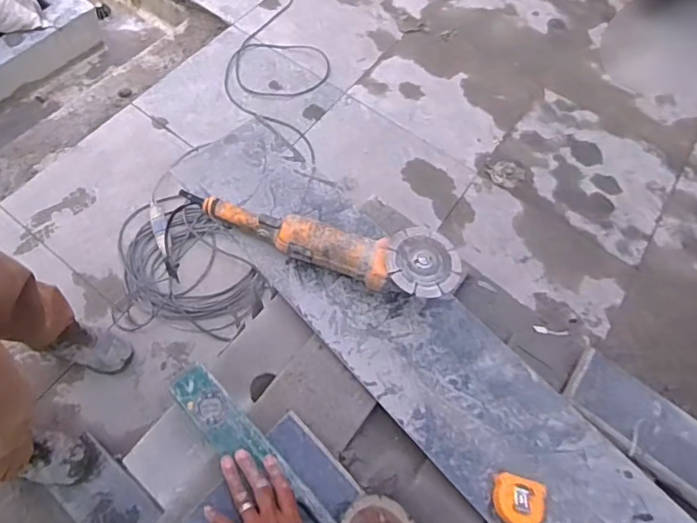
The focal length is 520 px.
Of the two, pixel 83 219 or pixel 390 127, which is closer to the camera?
pixel 83 219

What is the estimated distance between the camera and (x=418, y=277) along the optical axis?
77.0cm

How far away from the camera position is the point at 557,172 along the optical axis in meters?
2.09

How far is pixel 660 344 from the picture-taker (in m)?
1.83

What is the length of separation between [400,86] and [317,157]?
51.4 cm

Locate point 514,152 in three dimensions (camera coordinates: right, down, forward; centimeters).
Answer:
(62.7, -43.1, 209.3)

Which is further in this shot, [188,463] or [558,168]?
[558,168]

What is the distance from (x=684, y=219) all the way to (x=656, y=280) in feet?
1.01

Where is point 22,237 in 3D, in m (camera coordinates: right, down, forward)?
(-1.052, -0.075, 1.547)

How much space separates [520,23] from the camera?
2382 mm

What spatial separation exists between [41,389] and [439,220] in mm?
1371

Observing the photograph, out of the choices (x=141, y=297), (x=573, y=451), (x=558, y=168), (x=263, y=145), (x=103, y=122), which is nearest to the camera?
(x=573, y=451)

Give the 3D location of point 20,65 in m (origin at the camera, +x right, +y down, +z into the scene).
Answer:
(-1.368, -0.815, 1.927)

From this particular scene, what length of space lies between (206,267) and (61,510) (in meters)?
0.74

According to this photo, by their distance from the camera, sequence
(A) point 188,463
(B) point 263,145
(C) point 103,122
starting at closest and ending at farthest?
1. (A) point 188,463
2. (B) point 263,145
3. (C) point 103,122

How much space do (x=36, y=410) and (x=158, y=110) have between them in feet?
3.63

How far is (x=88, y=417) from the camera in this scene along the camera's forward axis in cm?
136.7

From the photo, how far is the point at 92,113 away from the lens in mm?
1882

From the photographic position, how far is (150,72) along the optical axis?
6.614ft

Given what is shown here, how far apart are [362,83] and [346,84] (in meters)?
0.07

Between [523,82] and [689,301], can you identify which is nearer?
[689,301]

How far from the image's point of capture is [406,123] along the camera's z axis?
6.604ft

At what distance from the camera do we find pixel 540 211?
199.4 centimetres
